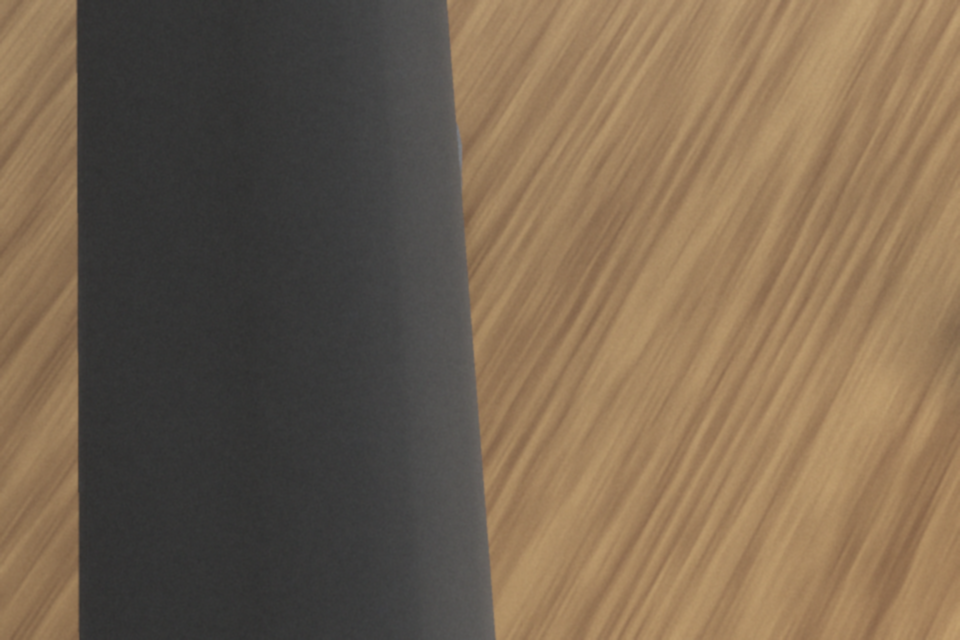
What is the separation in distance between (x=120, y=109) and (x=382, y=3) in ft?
0.137

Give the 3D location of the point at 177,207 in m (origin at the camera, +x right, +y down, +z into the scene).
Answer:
(-0.042, -0.016, 0.356)

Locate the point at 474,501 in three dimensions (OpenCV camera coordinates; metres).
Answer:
(-0.001, 0.026, 0.356)

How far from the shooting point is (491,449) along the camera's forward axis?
37.70 inches

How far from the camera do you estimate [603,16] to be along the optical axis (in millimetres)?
1055

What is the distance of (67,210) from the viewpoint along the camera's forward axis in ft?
3.309

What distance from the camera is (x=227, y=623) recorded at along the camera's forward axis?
0.327 metres

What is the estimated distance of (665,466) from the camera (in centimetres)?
95.4

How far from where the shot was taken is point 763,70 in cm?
104.2

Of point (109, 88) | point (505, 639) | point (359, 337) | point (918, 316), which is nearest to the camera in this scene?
point (359, 337)

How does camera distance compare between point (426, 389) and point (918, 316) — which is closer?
point (426, 389)

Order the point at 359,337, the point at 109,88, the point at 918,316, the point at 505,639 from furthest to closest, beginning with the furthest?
the point at 918,316 → the point at 505,639 → the point at 109,88 → the point at 359,337

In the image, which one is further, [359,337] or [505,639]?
[505,639]

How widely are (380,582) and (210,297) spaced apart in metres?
0.047

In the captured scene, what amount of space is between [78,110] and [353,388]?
76 millimetres

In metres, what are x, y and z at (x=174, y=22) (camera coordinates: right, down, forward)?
(-0.044, -0.043, 0.369)

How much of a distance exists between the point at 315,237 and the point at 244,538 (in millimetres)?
45

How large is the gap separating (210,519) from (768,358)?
659 millimetres

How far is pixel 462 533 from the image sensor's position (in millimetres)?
348

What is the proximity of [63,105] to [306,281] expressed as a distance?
0.705 meters

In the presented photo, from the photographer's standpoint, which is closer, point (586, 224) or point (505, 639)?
point (505, 639)

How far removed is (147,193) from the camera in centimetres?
35.9

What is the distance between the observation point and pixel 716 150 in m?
1.023
